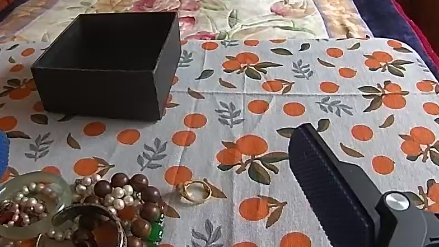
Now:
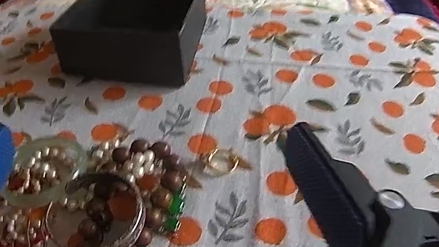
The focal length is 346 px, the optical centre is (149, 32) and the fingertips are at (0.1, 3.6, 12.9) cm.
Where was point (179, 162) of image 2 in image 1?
[156, 193]
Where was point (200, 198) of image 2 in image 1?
[177, 226]
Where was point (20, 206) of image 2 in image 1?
[12, 238]
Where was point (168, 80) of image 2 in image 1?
[145, 116]
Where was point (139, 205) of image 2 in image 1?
[120, 234]
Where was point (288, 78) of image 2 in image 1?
[259, 108]
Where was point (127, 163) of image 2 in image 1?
[108, 197]
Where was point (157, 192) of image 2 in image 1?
[137, 222]
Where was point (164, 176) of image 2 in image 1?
[142, 208]
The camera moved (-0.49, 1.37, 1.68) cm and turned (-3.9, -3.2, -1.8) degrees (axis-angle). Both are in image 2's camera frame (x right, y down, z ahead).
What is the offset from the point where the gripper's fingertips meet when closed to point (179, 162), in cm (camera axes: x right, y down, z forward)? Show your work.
Same point in image 1: (156, 193)
Lens distortion: too large to triangulate
Depth by eye ≈ 21.4 cm
Right of the camera ≈ 2.0 cm
Down from the camera ≈ 8.5 cm
Offset = (right, down, depth) − fingertips = (2.0, 8.5, 21.4) − (0.1, 3.6, 12.9) = (1.9, 4.9, 8.5) cm
Would the fingertips close on that exact spot? no
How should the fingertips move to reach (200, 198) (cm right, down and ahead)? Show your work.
Same point in image 1: (177, 226)
Lens distortion: too large to triangulate
Depth by eye ≈ 20.3 cm
Right of the camera ≈ 3.3 cm
Down from the camera ≈ 10.7 cm
Offset = (right, down, depth) − fingertips = (3.3, 10.7, 20.3) − (0.1, 3.6, 12.9) = (3.2, 7.1, 7.4) cm
Would the fingertips close on that exact spot? no
